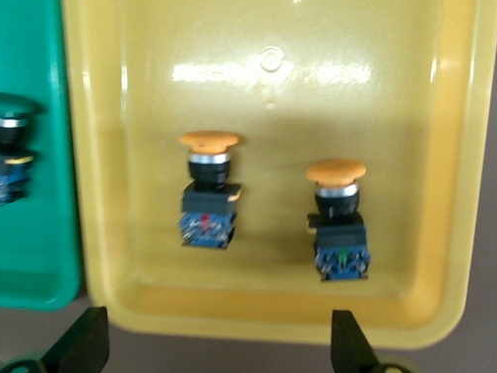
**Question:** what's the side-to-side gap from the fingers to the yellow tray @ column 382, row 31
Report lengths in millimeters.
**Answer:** 99 to the right

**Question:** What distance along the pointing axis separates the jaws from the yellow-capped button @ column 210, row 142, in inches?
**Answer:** 3.8

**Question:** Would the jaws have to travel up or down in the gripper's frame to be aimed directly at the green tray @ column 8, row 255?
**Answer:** down

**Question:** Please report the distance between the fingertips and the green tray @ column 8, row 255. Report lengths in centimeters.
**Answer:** 24.4

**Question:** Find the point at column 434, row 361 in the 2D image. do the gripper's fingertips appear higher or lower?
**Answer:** higher

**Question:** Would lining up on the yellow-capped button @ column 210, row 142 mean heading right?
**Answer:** no

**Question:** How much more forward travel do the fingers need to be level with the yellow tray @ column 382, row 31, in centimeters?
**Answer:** 10.1

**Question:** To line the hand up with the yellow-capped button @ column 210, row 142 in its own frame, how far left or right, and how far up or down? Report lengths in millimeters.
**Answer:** 14 to the left, 74 up

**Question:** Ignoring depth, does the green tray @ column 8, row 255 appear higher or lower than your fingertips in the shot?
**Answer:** higher

